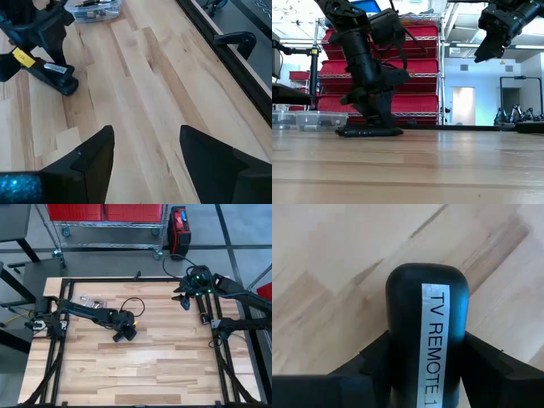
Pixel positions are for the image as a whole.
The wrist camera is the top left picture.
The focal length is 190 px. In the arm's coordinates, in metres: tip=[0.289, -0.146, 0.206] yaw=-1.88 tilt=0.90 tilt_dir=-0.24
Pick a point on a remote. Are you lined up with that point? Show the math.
Remote: pixel (59, 79)
Going straight down, the gripper lands at: (148, 182)
Gap right in the picture ≈ -0.166 m
Gap up in the picture ≈ 0.181 m
Picture right, in the arm's axes = (cos(yaw), sin(yaw)) = (cos(-1.88), sin(-1.88)) = (-0.304, -0.953)
Picture up, in the arm's axes = (-sin(yaw), cos(yaw)) = (0.953, -0.304)
Move = gap right * picture right + gap up * picture up = -0.166 * (-0.304, -0.953) + 0.181 * (0.953, -0.304) = (0.223, 0.103) m
Goal = tip + move = (0.289, -0.146) + (0.223, 0.103) = (0.512, -0.043) m
Distance to move = sqrt(0.223^2 + 0.103^2) = 0.246 m
Lined up (within 0.02 m)? 0.246 >= 0.02, so no
